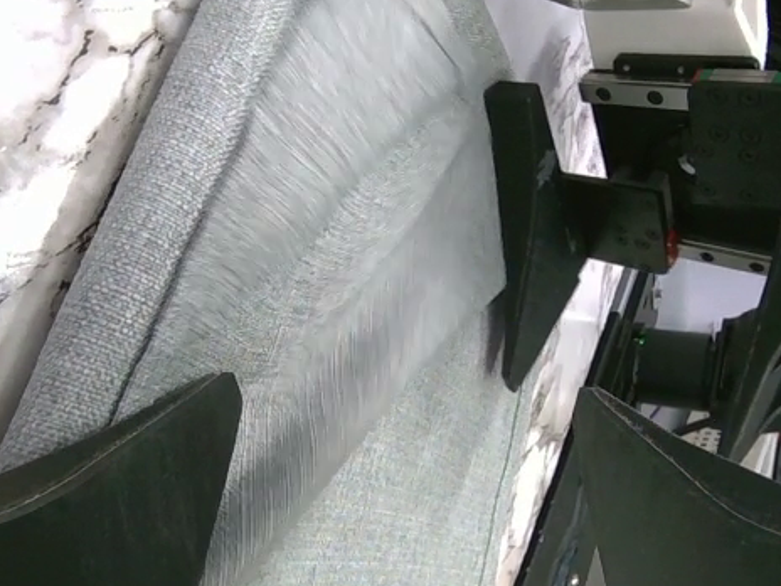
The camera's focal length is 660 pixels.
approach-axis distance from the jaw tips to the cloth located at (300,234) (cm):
4
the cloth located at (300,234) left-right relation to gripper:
left
